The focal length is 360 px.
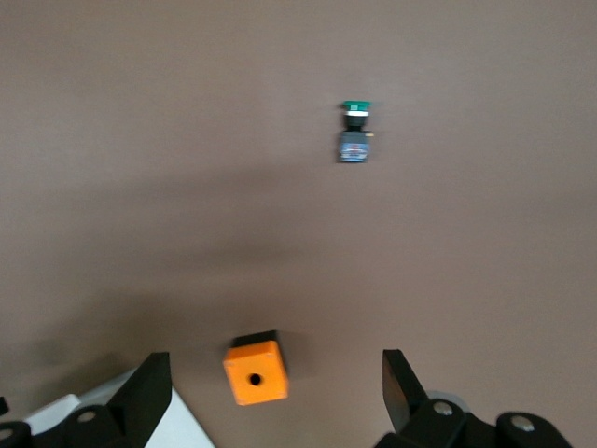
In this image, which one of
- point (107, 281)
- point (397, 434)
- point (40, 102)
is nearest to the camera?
point (397, 434)

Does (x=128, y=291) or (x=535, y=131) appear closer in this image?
(x=535, y=131)

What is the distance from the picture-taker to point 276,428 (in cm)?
61.8

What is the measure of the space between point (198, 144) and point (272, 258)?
0.640 feet

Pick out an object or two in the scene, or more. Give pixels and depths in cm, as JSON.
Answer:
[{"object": "orange box", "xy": [254, 371], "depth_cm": 51.9}]

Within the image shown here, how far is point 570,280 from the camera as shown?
52.9 centimetres

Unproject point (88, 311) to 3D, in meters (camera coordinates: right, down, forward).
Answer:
(-0.342, 0.138, 0.576)

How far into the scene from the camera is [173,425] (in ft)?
1.87

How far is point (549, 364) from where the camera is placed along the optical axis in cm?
56.4

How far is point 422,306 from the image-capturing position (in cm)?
55.0

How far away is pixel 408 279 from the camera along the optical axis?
1.772 feet

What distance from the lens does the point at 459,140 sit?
488mm

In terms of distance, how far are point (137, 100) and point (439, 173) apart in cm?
42.9

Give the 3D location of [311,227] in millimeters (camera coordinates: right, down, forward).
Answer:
(15, 3, 527)

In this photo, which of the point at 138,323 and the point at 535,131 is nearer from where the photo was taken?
the point at 535,131

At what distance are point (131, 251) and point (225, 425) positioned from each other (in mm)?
339

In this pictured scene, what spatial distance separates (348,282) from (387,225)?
104 millimetres

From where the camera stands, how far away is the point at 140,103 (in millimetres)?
494
